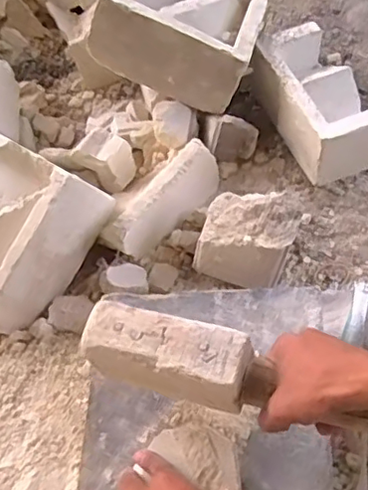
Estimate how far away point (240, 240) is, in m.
0.679
